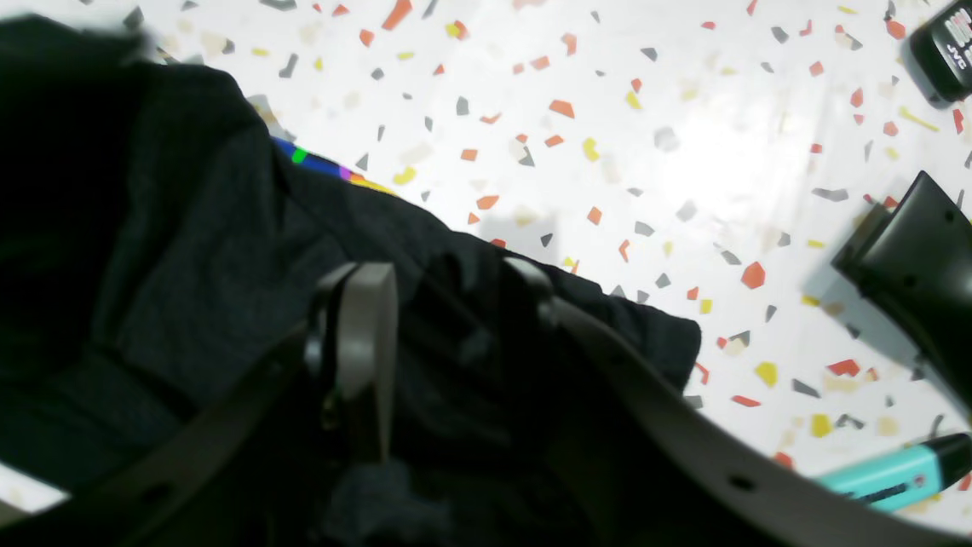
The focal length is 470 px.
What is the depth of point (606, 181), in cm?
24.9
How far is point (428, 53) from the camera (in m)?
0.24
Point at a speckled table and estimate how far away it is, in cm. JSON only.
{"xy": [663, 155], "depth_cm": 25.2}
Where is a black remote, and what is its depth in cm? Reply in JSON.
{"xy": [952, 43], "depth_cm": 25.9}
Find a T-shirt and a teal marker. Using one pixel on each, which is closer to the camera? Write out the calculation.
T-shirt: pixel (221, 256), depth ≈ 20.1 cm
Teal marker: pixel (888, 478), depth ≈ 24.6 cm
Compare the depths: 20.1 < 24.6
Closer to the camera: T-shirt
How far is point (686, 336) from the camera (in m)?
0.24
